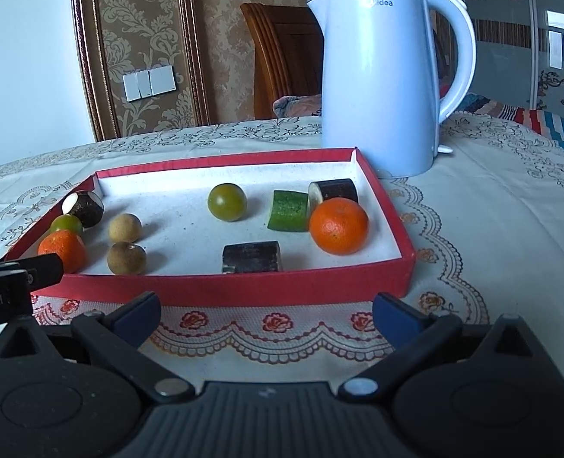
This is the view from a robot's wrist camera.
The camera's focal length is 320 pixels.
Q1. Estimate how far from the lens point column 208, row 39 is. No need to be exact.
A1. It's roughly 101 cm from the lens.

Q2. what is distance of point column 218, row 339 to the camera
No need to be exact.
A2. Point column 218, row 339 sits about 18 cm away.

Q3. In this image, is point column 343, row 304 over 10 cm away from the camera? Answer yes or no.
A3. Yes

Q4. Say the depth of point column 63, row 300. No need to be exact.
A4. 21 cm from the camera.

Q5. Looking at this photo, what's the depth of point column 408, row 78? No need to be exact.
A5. Roughly 31 cm from the viewpoint.

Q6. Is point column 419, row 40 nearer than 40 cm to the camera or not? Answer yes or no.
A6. Yes

